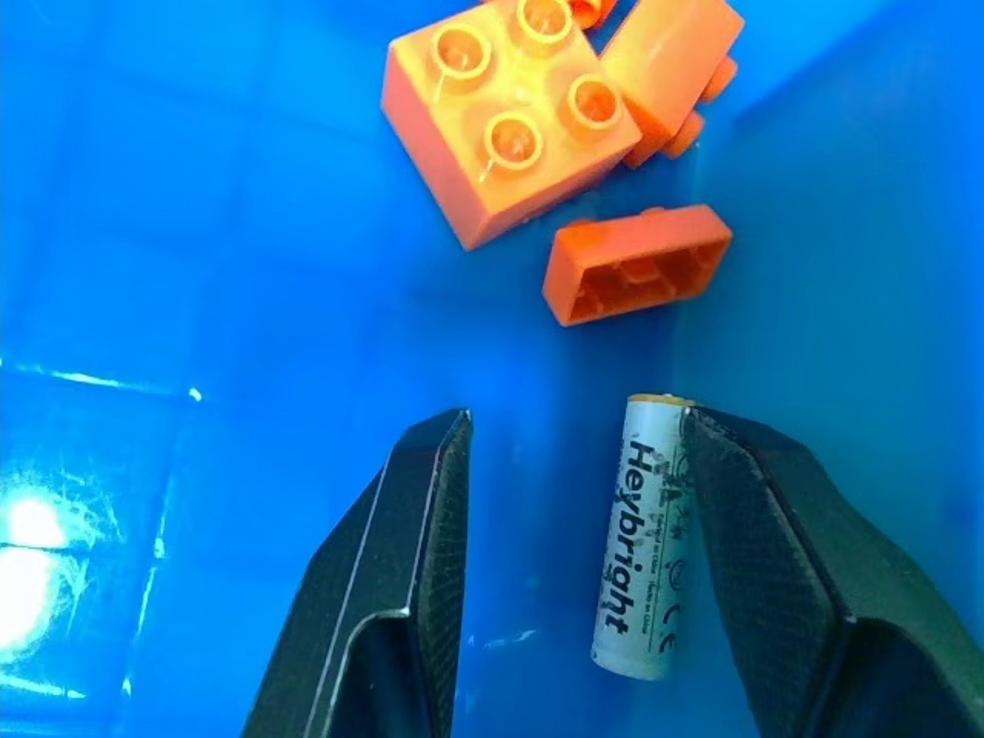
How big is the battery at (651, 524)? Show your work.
Actual size ≈ 5.2 cm
Endpoints: (630, 676), (670, 395)
Size in pixels = √((670 - 630)² + (676 - 395)²) = 284 px
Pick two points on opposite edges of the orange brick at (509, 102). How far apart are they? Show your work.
Actual size ≈ 4.1 cm
Endpoints: (412, 158), (594, 55)
Size in pixels = √((594 - 412)² + (158 - 55)²) = 209 px
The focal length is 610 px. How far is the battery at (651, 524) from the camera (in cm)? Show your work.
Depth = focal length × actual size / size in pixels = 610 × 5.2 / 284 = 11.2 cm
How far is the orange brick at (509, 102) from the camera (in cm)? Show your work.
Depth = focal length × actual size / size in pixels = 610 × 4.1 / 209 = 12.0 cm
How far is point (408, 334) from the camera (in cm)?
12.4
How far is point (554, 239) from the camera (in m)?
0.12
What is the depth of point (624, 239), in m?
0.12
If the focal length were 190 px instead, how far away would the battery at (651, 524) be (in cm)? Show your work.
Depth = focal length × actual size / size in pixels = 190 × 5.2 / 284 = 3.5 cm
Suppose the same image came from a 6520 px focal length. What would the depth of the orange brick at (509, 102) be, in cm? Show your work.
Depth = focal length × actual size / size in pixels = 6520 × 4.1 / 209 = 127.9 cm
